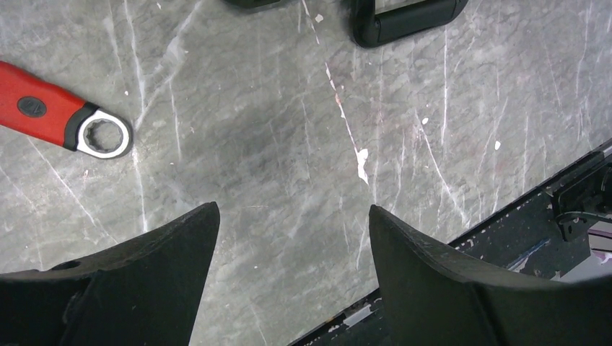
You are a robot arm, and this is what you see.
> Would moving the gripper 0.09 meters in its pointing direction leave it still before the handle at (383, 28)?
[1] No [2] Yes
2
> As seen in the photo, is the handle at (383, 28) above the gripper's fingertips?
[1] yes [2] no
1
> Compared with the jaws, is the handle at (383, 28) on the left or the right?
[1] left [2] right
2
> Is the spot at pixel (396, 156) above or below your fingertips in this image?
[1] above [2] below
1
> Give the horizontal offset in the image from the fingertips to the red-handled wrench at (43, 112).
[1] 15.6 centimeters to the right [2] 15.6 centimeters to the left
2
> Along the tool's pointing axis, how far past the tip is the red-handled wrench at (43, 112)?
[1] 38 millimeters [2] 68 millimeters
2
